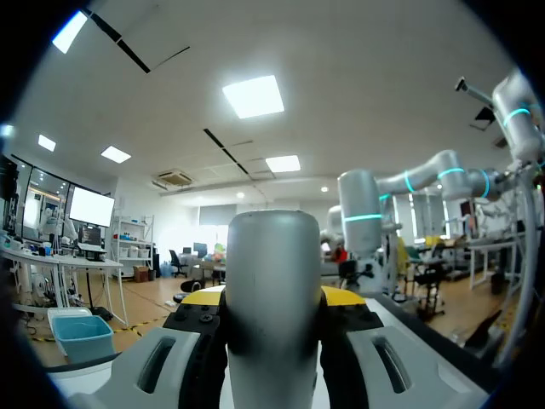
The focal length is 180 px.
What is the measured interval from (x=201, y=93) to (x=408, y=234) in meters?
6.346

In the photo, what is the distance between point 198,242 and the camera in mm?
5599

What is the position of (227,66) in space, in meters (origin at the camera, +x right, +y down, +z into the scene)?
(-0.487, -1.440, 1.315)

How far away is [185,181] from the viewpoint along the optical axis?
420.4cm

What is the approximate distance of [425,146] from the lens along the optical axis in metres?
2.384

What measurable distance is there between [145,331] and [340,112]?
357.3 centimetres

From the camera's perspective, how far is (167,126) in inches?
81.94

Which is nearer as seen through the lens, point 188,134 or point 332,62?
point 332,62

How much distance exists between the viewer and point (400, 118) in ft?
6.293

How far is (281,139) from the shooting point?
107.22 inches

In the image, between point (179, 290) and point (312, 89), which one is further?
point (179, 290)

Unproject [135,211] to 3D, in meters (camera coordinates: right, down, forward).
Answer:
(-3.872, 0.021, 3.852)

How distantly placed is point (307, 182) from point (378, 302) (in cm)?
388.0

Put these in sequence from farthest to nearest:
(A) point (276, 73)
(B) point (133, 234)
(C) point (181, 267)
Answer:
(C) point (181, 267) → (B) point (133, 234) → (A) point (276, 73)

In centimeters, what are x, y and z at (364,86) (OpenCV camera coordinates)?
(100.8, -142.7, 152.2)

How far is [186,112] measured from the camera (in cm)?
188.0

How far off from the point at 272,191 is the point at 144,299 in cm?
398.8

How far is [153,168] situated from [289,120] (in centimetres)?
307.3

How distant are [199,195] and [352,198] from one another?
204.32 inches

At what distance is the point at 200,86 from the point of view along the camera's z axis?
1.522m

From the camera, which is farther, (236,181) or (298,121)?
(236,181)

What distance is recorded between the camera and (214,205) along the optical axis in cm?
582.8

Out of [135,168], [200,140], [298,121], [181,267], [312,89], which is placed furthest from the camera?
[181,267]
